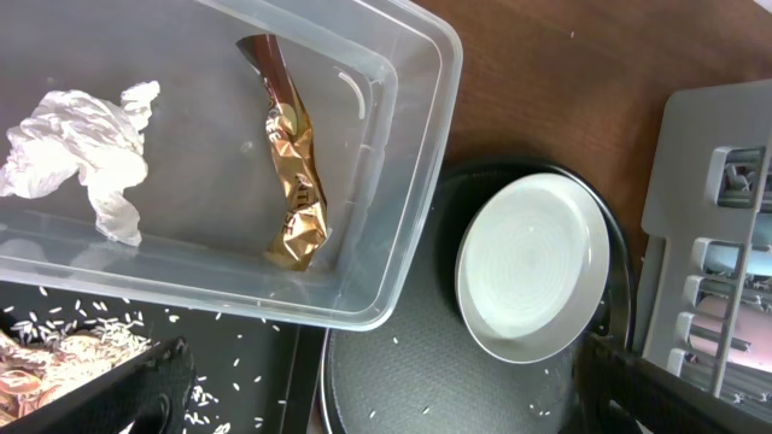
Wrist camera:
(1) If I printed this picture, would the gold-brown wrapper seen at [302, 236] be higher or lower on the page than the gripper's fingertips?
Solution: In the picture, the gold-brown wrapper seen at [302, 236] appears higher than the gripper's fingertips.
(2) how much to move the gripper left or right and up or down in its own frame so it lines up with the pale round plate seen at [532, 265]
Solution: In the end effector's frame, pointing the fingers straight at the pale round plate seen at [532, 265] calls for a shift of 0.149 m to the right and 0.147 m down.
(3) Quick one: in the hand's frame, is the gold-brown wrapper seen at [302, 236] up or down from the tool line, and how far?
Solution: For the arm to point straight at the gold-brown wrapper seen at [302, 236], its up/down shift in the end effector's frame is 0.062 m down.
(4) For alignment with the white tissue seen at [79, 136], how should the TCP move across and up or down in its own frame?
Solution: Translate 0.167 m to the left and 0.019 m up.
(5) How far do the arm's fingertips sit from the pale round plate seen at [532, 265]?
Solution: I'd put it at 0.339 m.
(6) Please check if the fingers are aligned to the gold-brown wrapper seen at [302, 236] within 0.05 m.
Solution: No.
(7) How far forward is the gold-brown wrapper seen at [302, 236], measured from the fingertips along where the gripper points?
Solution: About 0.173 m.
